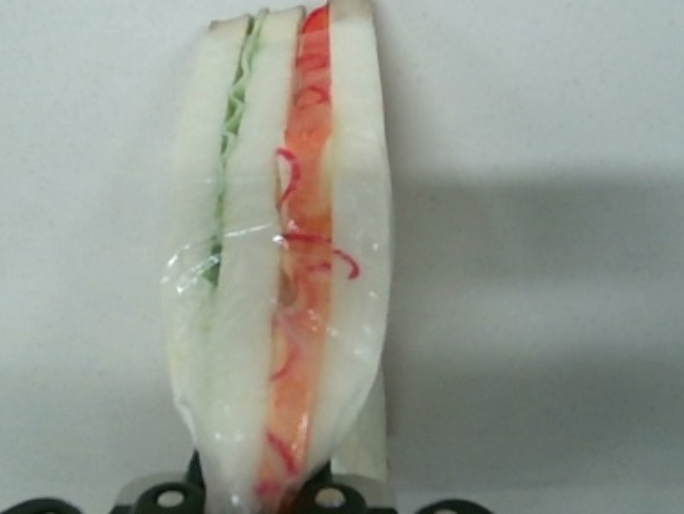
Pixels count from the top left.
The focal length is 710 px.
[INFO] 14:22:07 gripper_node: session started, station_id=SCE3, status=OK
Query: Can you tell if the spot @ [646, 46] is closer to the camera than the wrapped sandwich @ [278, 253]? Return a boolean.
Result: false
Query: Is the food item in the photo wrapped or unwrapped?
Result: Wrapped in clear plastic
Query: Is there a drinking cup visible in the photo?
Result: No, there is no drinking cup visible.
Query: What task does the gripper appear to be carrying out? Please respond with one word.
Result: Grasping
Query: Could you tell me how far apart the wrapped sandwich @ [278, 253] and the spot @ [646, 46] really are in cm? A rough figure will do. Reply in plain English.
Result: Best guess: 12 centimeters.
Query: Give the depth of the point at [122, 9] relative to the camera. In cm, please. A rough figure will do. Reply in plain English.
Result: Close to 20 centimeters.
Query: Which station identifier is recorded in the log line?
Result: SCE3
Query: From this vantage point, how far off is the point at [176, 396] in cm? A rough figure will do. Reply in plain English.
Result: 14 centimeters.
